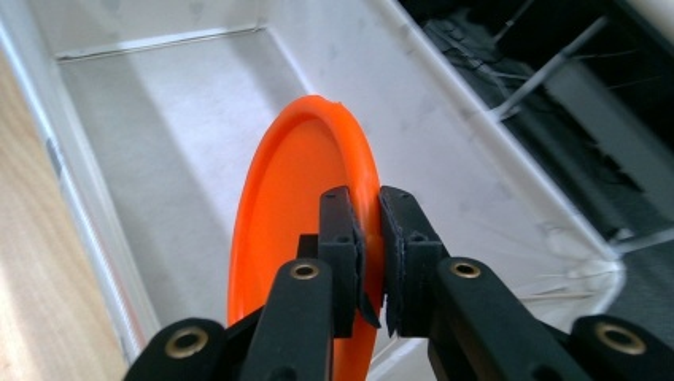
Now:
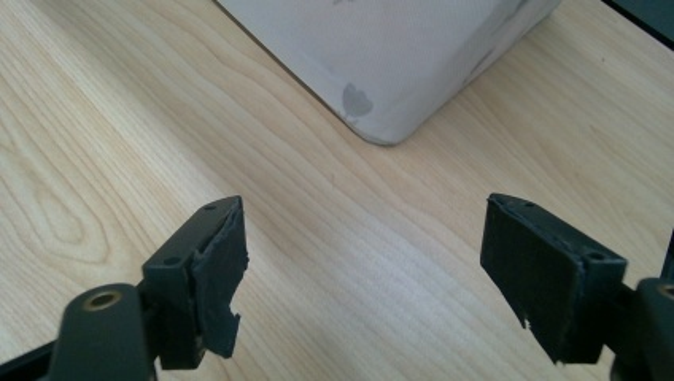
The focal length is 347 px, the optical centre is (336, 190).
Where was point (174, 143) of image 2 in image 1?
out of view
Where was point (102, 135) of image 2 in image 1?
out of view
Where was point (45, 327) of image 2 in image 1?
out of view
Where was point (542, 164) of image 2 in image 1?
out of view
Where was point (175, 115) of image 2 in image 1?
out of view
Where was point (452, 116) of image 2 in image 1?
out of view
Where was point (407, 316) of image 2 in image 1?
out of view
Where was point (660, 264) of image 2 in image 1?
out of view
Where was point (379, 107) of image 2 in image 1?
out of view
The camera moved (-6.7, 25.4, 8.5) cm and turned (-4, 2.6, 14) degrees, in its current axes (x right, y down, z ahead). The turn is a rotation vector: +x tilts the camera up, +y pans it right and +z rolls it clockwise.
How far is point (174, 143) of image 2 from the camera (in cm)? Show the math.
In image 1: out of view, so can't triangulate
Estimated depth ≈ 17.3 cm
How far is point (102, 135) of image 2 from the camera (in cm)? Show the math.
In image 1: out of view, so can't triangulate
Estimated depth ≈ 16.6 cm
